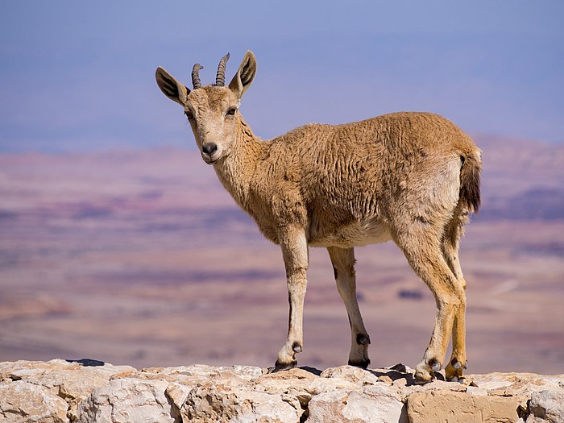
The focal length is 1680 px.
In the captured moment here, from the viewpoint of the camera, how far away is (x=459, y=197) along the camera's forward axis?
72.6 feet

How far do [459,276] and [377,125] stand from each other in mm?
2502

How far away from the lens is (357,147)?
2356 cm

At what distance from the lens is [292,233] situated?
24156mm

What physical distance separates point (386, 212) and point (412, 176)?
2.35 ft

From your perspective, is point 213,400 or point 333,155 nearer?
point 213,400

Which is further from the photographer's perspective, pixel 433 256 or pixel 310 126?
pixel 310 126

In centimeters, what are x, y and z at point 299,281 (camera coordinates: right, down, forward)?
(25, 101, 2422)

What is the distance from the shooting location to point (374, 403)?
20.2m

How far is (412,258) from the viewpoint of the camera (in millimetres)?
21782

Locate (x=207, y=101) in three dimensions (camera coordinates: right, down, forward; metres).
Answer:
(-1.11, -1.64, 24.95)

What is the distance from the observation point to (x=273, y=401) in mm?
20281

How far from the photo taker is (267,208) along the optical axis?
25016 mm

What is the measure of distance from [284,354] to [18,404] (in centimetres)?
379

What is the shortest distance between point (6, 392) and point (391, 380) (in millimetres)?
5347

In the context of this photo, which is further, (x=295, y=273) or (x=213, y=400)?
(x=295, y=273)

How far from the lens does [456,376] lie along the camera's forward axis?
22141 millimetres

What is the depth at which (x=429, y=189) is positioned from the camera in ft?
71.4

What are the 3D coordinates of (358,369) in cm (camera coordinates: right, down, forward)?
(103, 213, 2264)

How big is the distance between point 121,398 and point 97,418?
18.1 inches

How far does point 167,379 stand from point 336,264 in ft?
13.4
